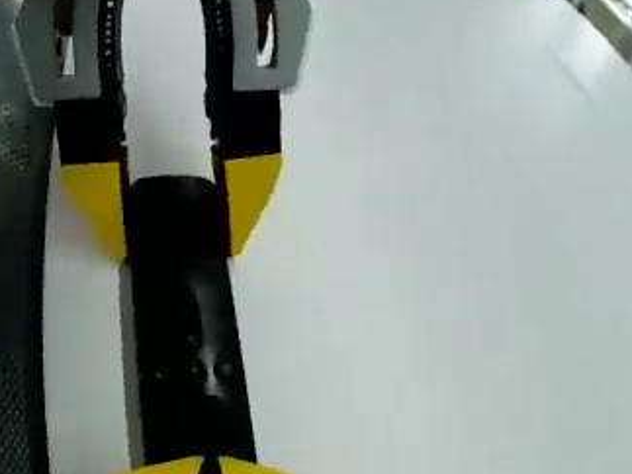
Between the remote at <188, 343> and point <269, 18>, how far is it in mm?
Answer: Approx. 118 millimetres
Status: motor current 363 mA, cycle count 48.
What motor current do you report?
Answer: 363 mA
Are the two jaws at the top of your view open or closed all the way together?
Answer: They are open, with a gap between them.
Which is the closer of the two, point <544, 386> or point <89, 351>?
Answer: Point <89, 351>
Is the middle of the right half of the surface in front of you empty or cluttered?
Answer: It is empty, with nothing resting on it.
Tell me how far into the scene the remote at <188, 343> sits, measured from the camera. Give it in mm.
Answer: Approx. 139 millimetres
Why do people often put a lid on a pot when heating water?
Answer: A lid keeps heat in, so the water boils faster.
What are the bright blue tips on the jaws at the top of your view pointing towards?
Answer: Those tips are yellow, not blue, and they point towards the bottom of the view.
